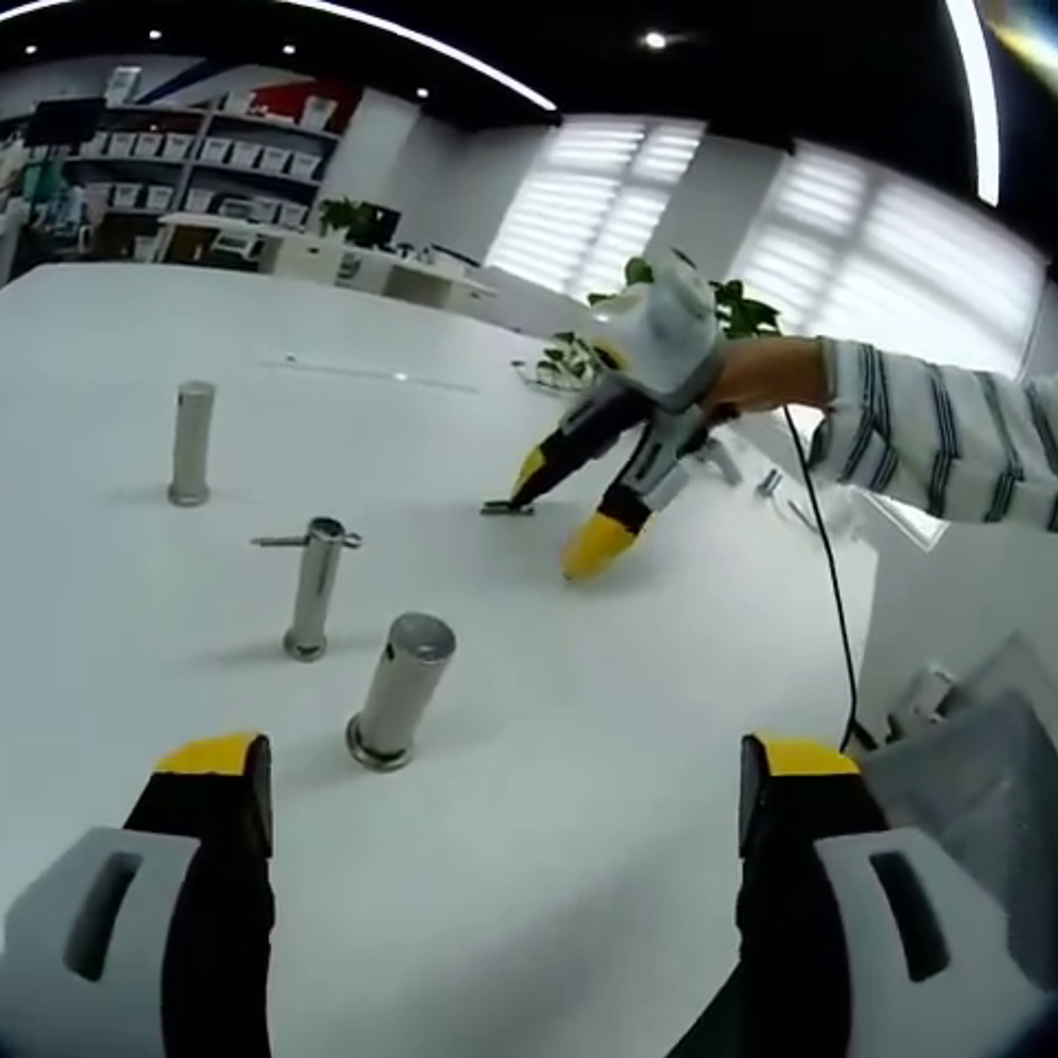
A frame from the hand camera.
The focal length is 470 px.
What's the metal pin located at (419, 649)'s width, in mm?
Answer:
17 millimeters
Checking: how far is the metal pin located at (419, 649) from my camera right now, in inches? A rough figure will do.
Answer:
5 inches
